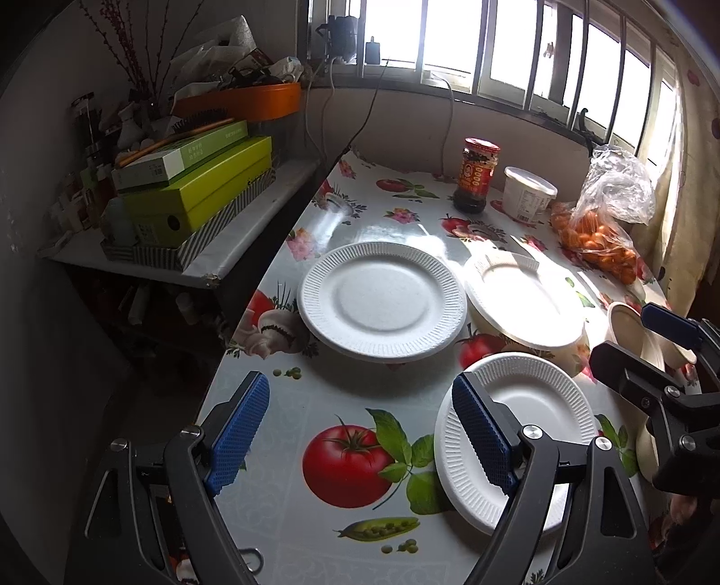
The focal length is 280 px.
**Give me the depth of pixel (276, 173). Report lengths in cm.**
57.2 cm.

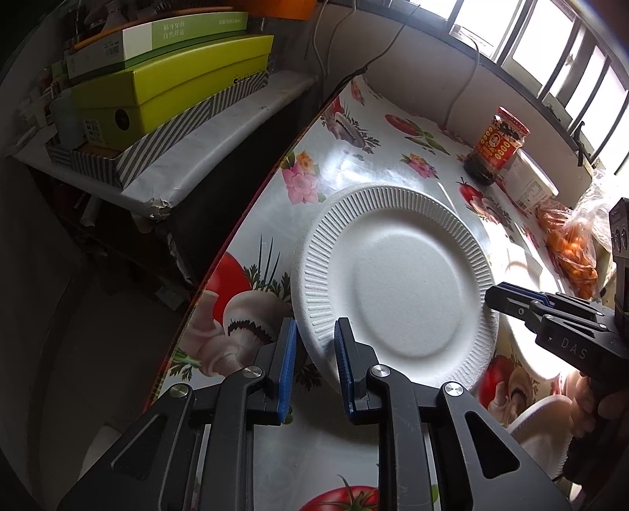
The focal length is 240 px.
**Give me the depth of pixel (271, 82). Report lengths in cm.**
35.8 cm.

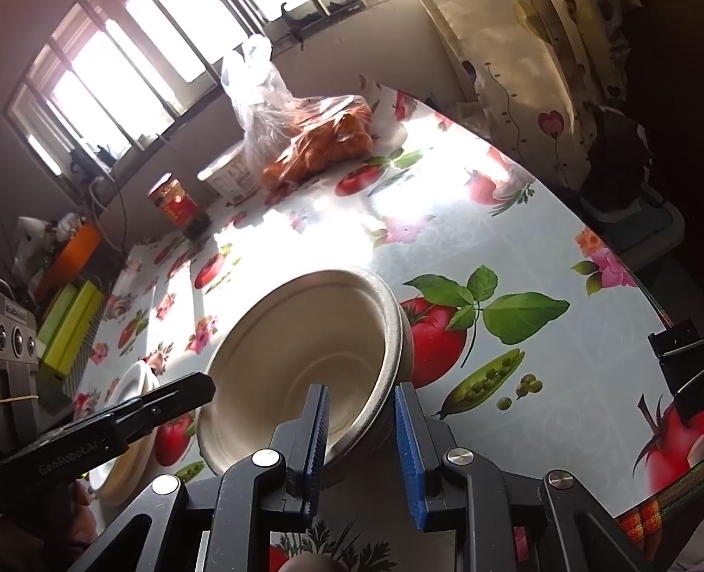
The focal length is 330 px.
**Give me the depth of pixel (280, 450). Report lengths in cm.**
8.2 cm.

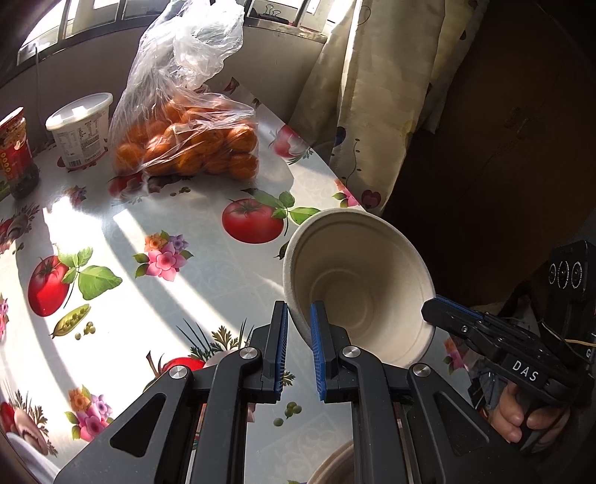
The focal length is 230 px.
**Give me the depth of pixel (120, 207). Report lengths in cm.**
20.0 cm.

